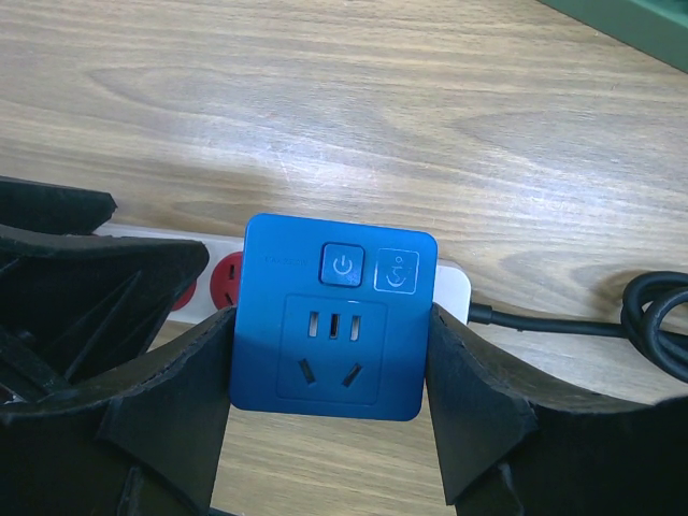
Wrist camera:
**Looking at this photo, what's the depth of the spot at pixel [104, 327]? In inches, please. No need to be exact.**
6 inches

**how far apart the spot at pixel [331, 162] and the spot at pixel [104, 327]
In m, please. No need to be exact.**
0.14 meters

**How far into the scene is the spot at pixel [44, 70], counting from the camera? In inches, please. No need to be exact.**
10 inches

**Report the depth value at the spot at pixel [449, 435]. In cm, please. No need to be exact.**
11 centimeters

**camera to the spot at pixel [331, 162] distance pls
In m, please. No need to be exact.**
0.23 meters

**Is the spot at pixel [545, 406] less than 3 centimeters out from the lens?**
No

